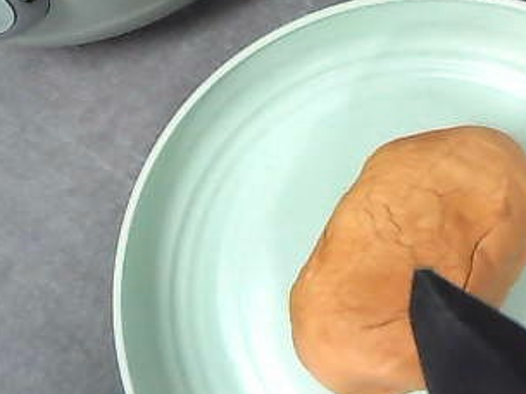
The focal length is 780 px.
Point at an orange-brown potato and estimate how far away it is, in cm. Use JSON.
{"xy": [449, 201], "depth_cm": 21.9}
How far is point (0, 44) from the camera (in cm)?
36.8
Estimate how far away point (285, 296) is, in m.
0.28
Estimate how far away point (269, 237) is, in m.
0.29
